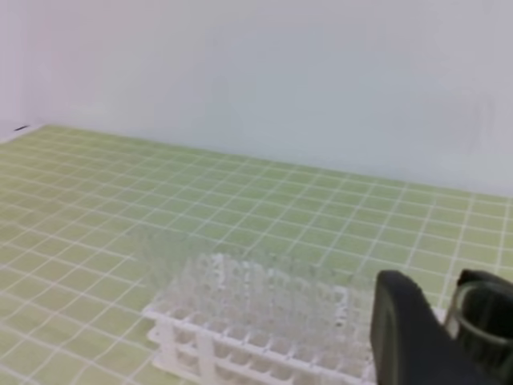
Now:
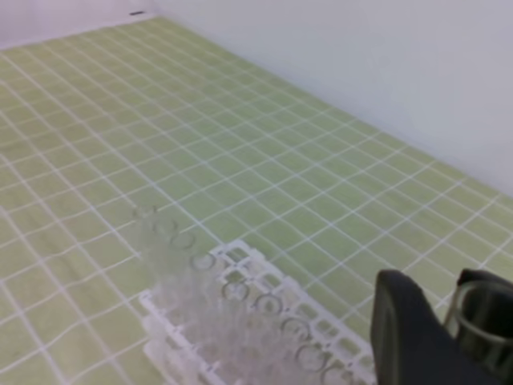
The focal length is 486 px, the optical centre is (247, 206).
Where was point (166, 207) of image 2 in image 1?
[122, 262]
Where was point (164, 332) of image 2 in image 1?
[173, 329]
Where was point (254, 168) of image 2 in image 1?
[184, 214]
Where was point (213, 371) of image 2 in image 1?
[226, 336]
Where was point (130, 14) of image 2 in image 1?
[15, 130]
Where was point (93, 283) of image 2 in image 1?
[84, 335]
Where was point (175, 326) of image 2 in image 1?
[182, 320]
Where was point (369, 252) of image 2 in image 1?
[300, 245]
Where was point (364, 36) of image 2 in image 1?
[236, 93]
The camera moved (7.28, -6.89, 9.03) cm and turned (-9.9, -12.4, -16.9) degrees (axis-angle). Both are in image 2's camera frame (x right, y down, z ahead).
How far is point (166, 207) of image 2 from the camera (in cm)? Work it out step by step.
Match in image 1: (122, 262)
Lens distortion: small
Without the rotation = (122, 262) rotated by (9.9, 12.4, 16.9) degrees = (230, 156)
Shift in x = 230 - 166 = 64 px
Pixels from centre = 230 - 247 = -17 px
Depth = (focal length * move right - pixels from centre * move ahead) / shift = (486 * 7.28 - (-17) * 9.03) / 64 = (3538.08 - (-153.51)) / 64 = 3691.59 / 64 = 57.7 cm
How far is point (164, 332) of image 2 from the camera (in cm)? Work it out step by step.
Match in image 1: (173, 329)
Lens distortion: small
Without the rotation = (173, 329) rotated by (9.9, 12.4, 16.9) degrees = (259, 232)
Shift in y = 232 - 332 = -100 px
Pixels from centre = 232 - 206 = 26 px
Depth = (focal length * move down - pixels from centre * move ahead) / shift = (486 * (-6.89) - 26 * 9.03) / (-100) = (-3348.54 - 234.78) / (-100) = -3583.32 / (-100) = 35.8 cm
